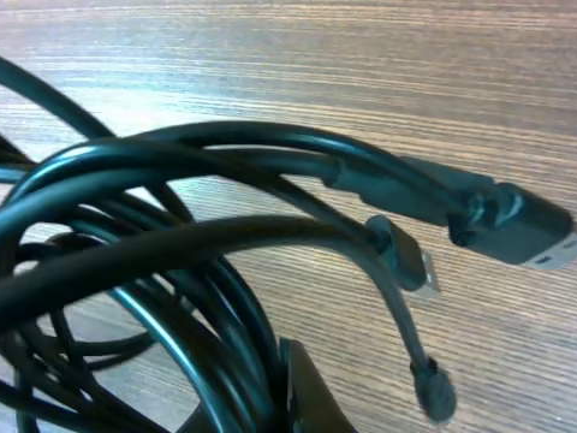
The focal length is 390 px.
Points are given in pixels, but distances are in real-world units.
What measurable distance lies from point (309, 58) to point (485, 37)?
9.7 centimetres

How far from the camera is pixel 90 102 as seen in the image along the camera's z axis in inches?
10.60

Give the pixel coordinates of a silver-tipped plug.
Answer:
(527, 235)

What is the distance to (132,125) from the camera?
25.7 centimetres

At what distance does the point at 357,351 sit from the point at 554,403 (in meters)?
0.09

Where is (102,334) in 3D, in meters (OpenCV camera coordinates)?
(-0.114, 0.073, 0.233)

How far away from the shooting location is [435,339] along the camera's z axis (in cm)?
19.3

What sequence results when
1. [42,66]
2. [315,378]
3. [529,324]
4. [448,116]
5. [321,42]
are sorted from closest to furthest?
[315,378] < [529,324] < [448,116] < [321,42] < [42,66]

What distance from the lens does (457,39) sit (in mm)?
218

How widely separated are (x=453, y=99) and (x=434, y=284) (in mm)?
99

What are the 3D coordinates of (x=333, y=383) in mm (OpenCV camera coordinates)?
(23, 85, 199)

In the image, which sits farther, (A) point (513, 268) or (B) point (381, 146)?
(B) point (381, 146)

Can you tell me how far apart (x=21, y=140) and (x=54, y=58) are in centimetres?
6.7

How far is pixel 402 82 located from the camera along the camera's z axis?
22.1 centimetres

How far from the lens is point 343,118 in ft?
0.74

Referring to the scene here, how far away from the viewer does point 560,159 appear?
0.20 m

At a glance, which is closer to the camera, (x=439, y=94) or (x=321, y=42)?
(x=439, y=94)

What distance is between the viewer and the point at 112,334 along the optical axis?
0.23 meters
